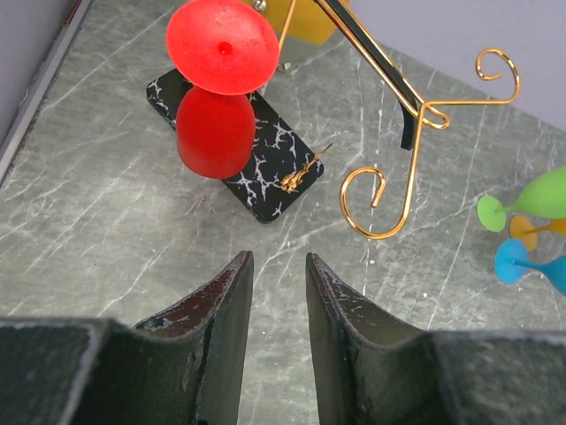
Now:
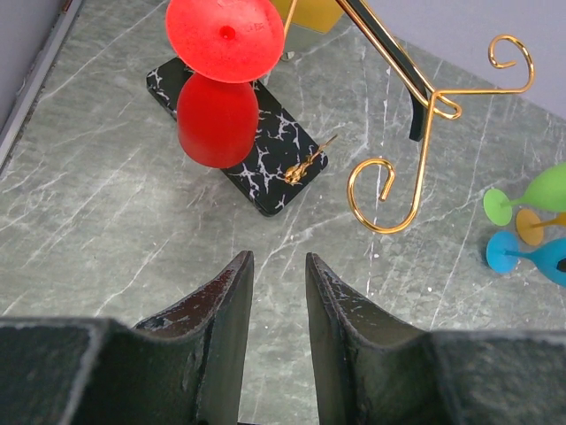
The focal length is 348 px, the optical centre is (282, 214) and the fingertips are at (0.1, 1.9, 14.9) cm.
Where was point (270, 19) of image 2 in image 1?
[265, 35]
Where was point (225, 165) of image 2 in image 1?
[223, 175]
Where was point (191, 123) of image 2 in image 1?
[189, 134]
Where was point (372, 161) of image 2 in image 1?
[364, 169]
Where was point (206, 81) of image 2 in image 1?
[204, 93]
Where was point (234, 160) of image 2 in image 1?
[232, 170]
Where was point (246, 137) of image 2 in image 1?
[243, 147]
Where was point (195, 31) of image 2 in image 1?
[193, 47]
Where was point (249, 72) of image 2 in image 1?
[246, 84]
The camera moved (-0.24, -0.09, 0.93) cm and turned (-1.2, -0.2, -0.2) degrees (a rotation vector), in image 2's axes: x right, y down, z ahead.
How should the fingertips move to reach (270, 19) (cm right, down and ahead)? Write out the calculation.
Match in image 1: (265, 35)
Lens distortion: small
Corrected for the turn = (265, 35) rotated by (1.2, 0.2, 0.2) degrees = (267, 26)
Shift in y = 26 - 19 = 7 px, too small to triangulate
Depth by eye: about 22.5 cm
Right of the camera = (x - centre x) * depth / focal length = (270 - 282) * 22.5 / 348 = -0.8 cm
Down from the camera = (y - centre y) * depth / focal length = (19 - 214) * 22.5 / 348 = -12.6 cm
Offset = (right, down, depth) - fingertips = (-0.8, -12.6, 22.5) - (0.1, 1.9, 14.9) = (-0.9, -14.5, 7.6) cm
Would the fingertips close on that exact spot? no
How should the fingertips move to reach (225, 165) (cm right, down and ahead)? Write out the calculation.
Match in image 1: (223, 175)
Lens distortion: small
Corrected for the turn = (223, 175) rotated by (1.2, 0.2, 0.2) degrees = (224, 167)
Shift in y = 167 - 165 = 2 px, too small to triangulate
Depth by eye: about 35.9 cm
Right of the camera = (x - centre x) * depth / focal length = (225 - 282) * 35.9 / 348 = -5.9 cm
Down from the camera = (y - centre y) * depth / focal length = (165 - 214) * 35.9 / 348 = -5.1 cm
Offset = (right, down, depth) - fingertips = (-5.9, -5.1, 35.9) - (0.1, 1.9, 14.9) = (-6.0, -7.0, 21.0) cm
Would the fingertips close on that exact spot? no
